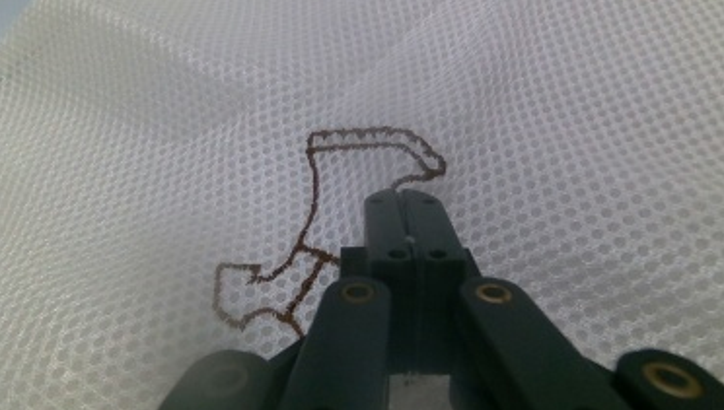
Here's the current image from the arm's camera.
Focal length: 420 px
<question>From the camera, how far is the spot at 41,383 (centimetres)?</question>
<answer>9.2 centimetres</answer>
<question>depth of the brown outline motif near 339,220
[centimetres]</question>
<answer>11.0 centimetres</answer>
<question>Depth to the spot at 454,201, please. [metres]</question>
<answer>0.107 metres</answer>
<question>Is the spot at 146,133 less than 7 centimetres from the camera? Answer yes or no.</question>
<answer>no</answer>
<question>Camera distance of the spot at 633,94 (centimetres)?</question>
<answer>11.7 centimetres</answer>
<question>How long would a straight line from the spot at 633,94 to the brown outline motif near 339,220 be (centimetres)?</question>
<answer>8.9 centimetres</answer>
